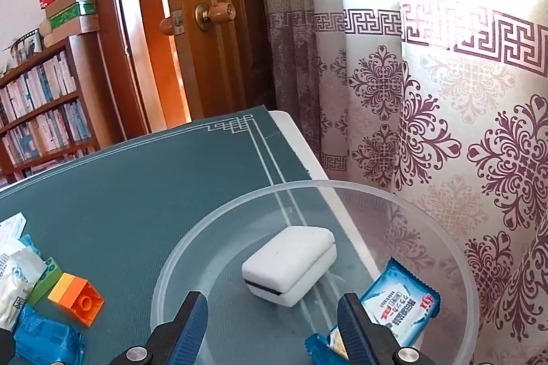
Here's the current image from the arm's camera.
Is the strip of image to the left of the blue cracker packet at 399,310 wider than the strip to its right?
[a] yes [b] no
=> [a]
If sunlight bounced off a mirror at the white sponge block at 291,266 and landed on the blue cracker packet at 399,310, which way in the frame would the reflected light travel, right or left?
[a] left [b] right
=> [b]
